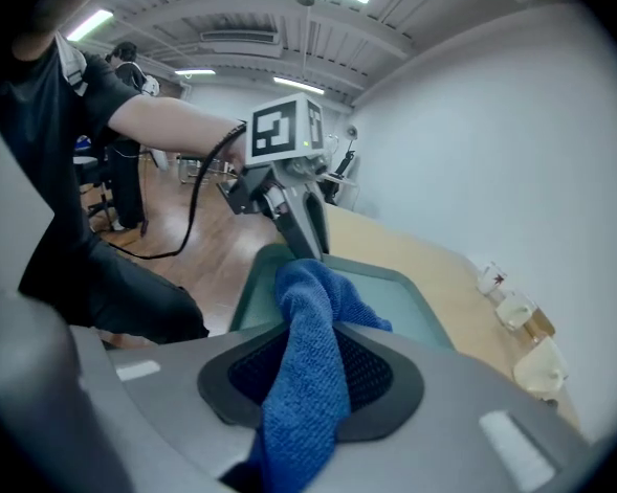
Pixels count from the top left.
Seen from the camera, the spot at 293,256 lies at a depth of 8.2 inches.
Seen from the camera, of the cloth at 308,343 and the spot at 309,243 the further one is the spot at 309,243.
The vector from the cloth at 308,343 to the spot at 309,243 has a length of 4.6 inches.
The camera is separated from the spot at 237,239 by 53.0 inches.
